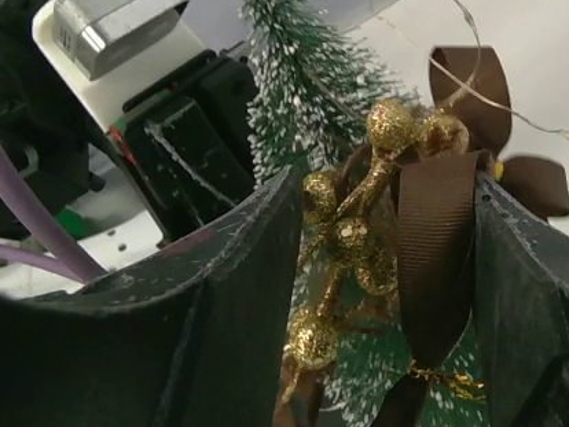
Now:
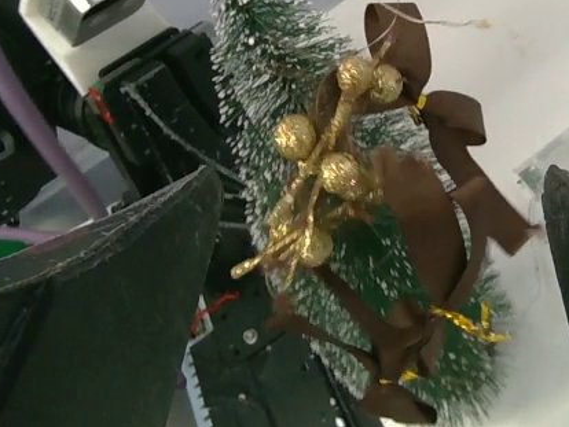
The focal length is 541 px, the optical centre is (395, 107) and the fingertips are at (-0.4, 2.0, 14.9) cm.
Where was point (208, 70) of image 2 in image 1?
[244, 119]
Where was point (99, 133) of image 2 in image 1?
[124, 170]
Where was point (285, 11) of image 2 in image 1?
[340, 60]
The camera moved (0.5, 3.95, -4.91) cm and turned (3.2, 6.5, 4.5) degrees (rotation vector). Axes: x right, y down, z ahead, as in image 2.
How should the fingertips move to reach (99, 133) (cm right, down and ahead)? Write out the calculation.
In image 1: (124, 170)
Lens distortion: small
Corrected for the turn = (124, 170) rotated by (-3.2, -6.5, -4.5) degrees = (47, 231)
Shift in y = 231 - 133 = 98 px
Pixels from centre = 231 - 107 = 124 px
Depth = (focal length × move down - pixels from centre × move ahead) / shift = (541 × 3.95 - 124 × (-4.91)) / 98 = (2136.95 - (-608.84)) / 98 = 2745.79 / 98 = 28.0 cm
Right of the camera ≈ -15.5 cm
Down from the camera ≈ 1.4 cm
From the fingertips = (right, down, depth) - fingertips = (-15.5, 1.4, 28.0) - (-0.4, 2.0, 14.9) = (-15.1, -0.6, 13.1) cm
Between the fingers? no
